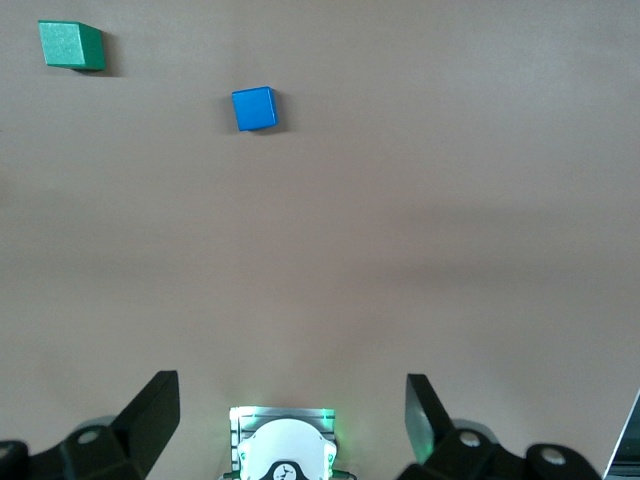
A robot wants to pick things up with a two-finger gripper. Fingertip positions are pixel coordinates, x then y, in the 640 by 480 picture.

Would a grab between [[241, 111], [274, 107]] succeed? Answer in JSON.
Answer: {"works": false, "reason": "too_narrow"}

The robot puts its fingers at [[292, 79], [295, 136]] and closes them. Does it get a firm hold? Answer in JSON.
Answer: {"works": false, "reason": "misses"}

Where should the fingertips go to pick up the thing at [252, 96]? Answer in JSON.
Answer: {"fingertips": [[231, 113], [284, 104]]}

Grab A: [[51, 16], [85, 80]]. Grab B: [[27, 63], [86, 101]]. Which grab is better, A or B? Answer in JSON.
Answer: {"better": "A", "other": "misses"}

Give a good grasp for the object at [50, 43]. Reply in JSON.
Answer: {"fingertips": [[72, 19], [87, 75]]}

